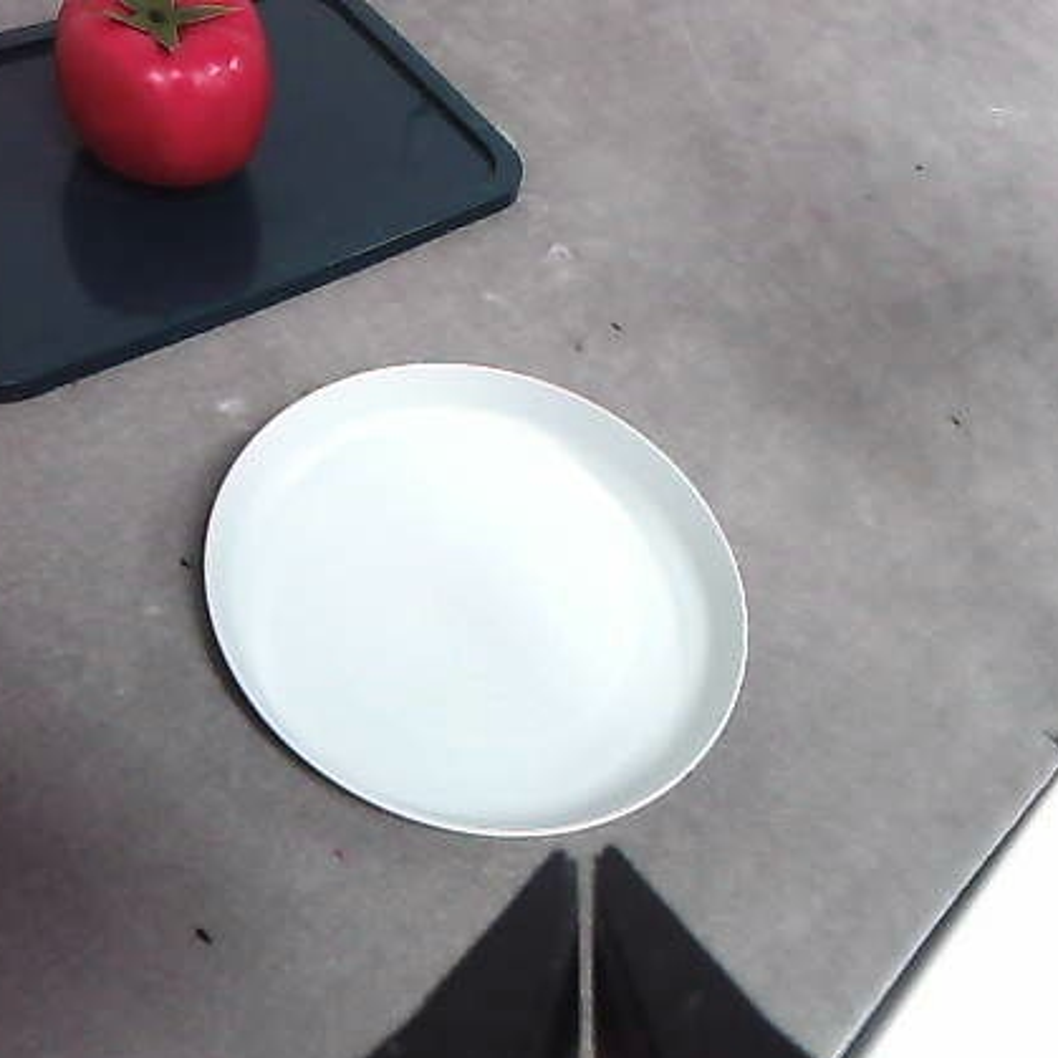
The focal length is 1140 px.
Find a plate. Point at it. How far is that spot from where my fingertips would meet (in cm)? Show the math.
Where the fingertips would meet: at (596, 882), depth ≈ 12.3 cm
Plate: at (473, 597), depth ≈ 40.2 cm
Ahead = object depth - fingertip depth = 40.2 - 12.3 = 27.9 cm
Right of the fingertips ≈ -4.1 cm
Down from the fingertips ≈ -3.3 cm
Distance = sqrt(ahead^2 + right^2 + down^2) = sqrt(27.9^2 + (-4.1)^2 + (-3.3)^2) = 28.4 cm
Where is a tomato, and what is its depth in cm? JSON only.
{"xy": [165, 89], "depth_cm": 41.5}
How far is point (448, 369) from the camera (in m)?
0.435
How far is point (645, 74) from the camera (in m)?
0.610
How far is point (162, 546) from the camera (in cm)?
37.8
